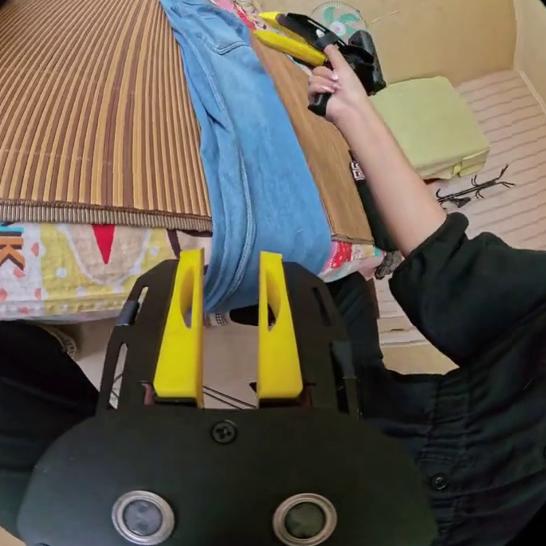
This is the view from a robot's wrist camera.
Input: From the camera, how far is the spot at column 325, row 380?
Output: Maybe 2.7 in.
Input: Is it the case that the spot at column 124, row 131 is closer to the camera than the spot at column 310, row 382? Answer yes or no.
Output: no
Input: How far off is the spot at column 243, row 300 from whoever took this picture?
Output: 11.4 in from the camera.
Input: i need the depth for the spot at column 300, row 335
Output: 3.2 in from the camera.
Input: The spot at column 164, row 166 — depth?
Output: It's roughly 7.3 in from the lens.
Input: How far from the spot at column 243, row 300 is the spot at column 124, row 131?
Output: The distance is about 9.4 in.
Input: Is the spot at column 237, row 162 less than 4.2 in away from where the picture was taken? Answer yes or no.
Output: no
